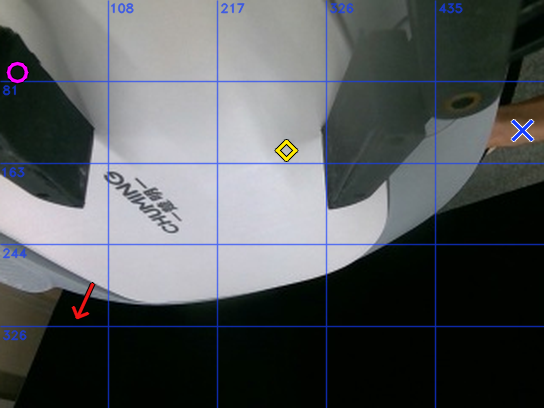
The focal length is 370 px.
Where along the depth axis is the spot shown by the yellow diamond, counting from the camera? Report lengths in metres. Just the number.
0.14
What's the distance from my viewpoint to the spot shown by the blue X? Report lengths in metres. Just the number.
0.38
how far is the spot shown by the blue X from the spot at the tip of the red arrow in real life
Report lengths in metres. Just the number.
1.48
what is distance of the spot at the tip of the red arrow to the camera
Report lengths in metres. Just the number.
1.36
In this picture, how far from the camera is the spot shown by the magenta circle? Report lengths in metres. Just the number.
0.07
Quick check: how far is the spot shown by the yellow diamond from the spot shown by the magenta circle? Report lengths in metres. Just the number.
0.09
